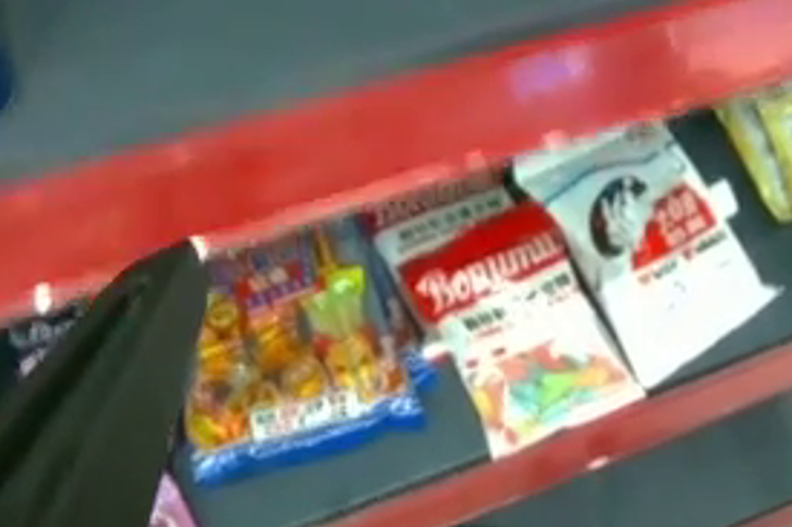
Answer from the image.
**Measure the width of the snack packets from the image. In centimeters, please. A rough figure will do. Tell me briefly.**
Around 11 cm across.

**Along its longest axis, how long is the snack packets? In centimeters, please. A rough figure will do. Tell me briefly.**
Maybe 16 cm.

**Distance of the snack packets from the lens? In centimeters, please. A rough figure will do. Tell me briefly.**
Looks like 70 cm.

